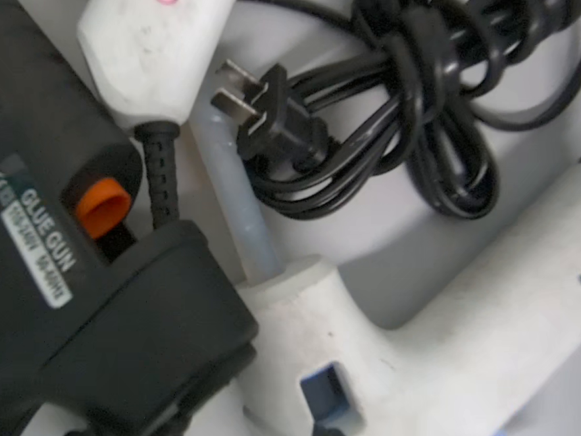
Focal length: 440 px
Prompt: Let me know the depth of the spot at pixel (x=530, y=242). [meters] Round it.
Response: 0.15 meters.

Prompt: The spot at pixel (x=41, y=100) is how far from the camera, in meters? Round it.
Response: 0.09 meters.

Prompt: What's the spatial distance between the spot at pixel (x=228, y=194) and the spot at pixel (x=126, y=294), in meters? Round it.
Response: 0.05 meters.

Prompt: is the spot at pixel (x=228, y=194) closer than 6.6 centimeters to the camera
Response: Nope.

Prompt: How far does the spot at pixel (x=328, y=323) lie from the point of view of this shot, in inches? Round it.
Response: 5 inches.

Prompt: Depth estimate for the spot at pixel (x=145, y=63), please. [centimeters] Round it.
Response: 11 centimeters.

